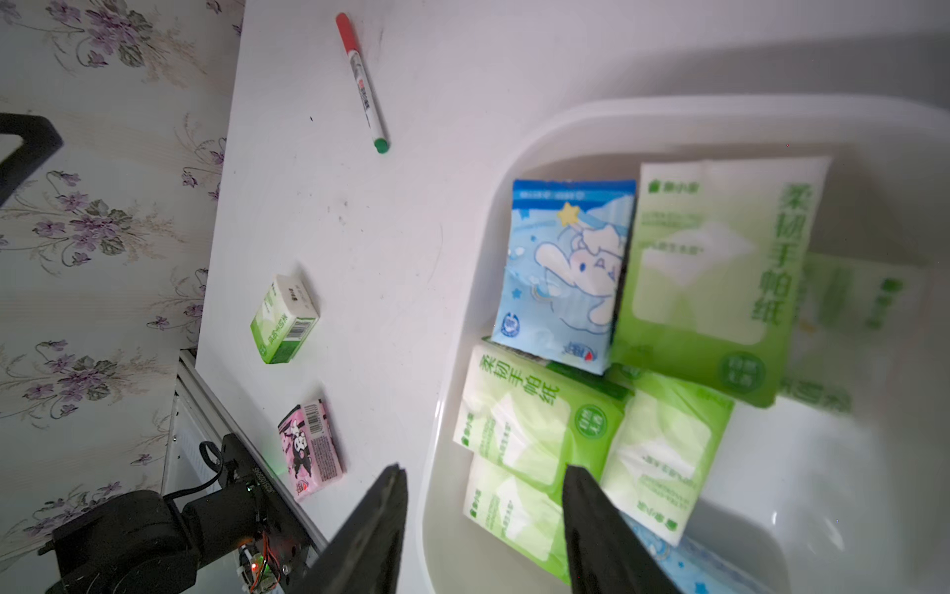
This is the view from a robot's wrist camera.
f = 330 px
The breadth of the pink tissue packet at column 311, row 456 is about 4.6 centimetres.
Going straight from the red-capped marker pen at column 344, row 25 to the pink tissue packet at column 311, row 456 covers 36.0 centimetres.
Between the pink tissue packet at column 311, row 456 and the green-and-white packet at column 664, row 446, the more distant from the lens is the pink tissue packet.
